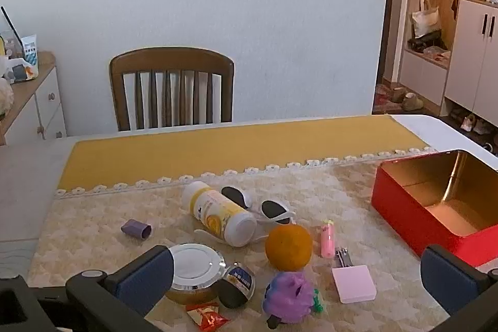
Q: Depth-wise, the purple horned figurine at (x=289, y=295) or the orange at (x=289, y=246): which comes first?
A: The purple horned figurine
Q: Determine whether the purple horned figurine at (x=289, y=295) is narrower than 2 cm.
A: No
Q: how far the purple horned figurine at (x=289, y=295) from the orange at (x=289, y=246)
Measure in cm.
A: 6.9 cm
